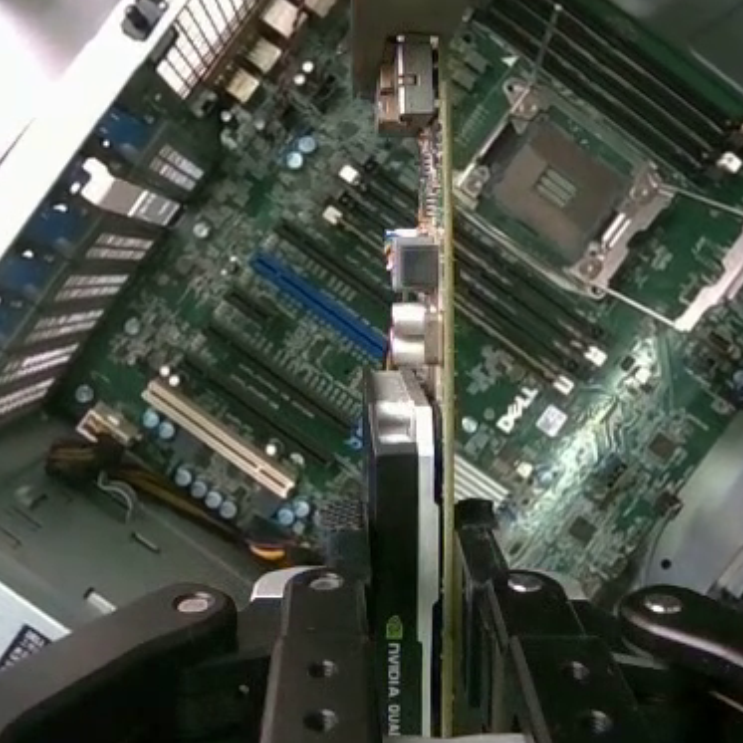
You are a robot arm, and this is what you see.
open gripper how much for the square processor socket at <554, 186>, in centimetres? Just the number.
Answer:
5.8
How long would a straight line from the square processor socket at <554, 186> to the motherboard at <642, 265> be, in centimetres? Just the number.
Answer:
6.0
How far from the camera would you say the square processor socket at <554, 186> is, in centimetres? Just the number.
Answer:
39.0
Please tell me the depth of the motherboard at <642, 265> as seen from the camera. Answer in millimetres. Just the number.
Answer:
394
